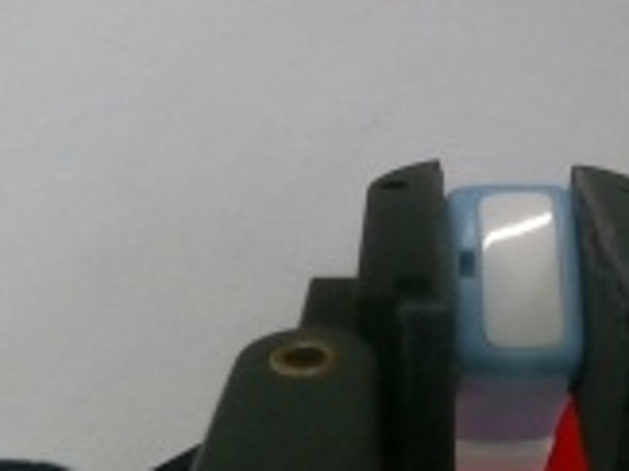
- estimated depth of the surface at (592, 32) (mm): 227
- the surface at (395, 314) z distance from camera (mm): 85
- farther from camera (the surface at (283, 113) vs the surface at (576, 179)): surface at (283, 113)
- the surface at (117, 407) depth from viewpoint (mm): 185
